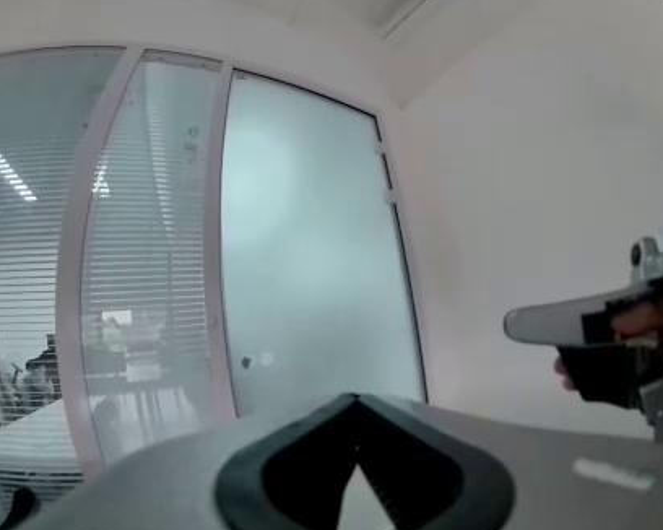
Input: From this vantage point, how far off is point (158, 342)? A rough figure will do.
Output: 58 cm
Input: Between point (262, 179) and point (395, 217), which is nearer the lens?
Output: point (262, 179)
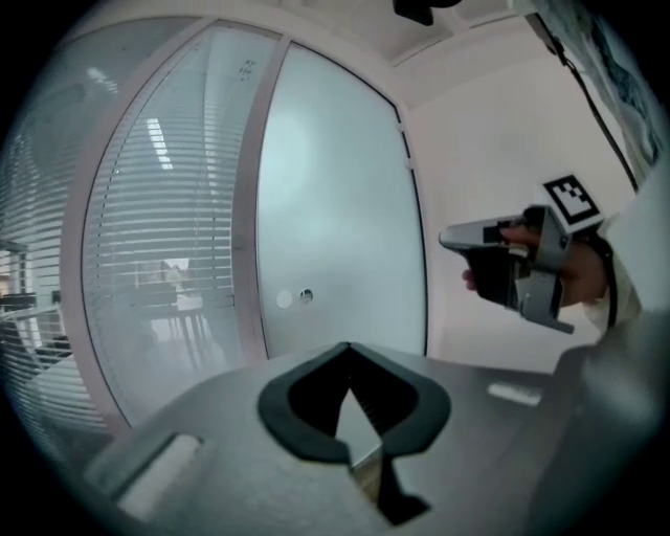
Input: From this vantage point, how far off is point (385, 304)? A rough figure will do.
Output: 61 cm
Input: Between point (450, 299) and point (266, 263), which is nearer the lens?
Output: point (266, 263)
